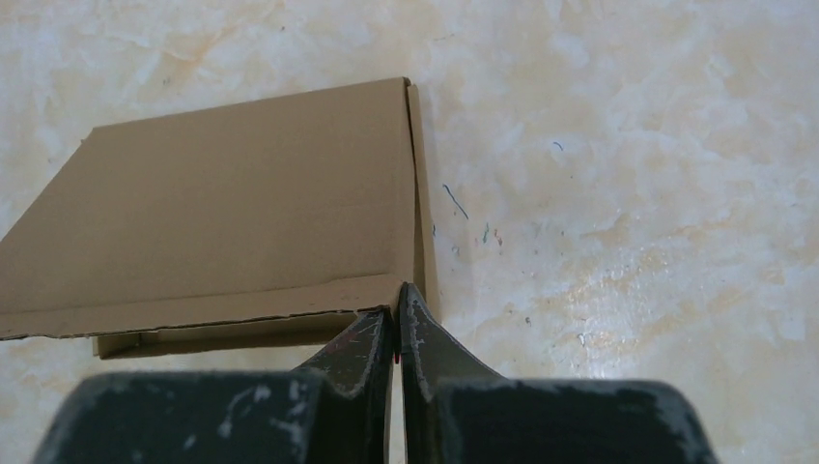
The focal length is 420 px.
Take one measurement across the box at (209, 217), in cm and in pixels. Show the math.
Actual size: about 13.6 cm
Edges: (192, 112), (230, 347)
Size in the image = sqrt((230 - 192)^2 + (347 - 112)^2) = 238 px
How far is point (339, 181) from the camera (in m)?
0.179
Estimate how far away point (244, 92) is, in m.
0.269
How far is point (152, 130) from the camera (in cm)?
23.4
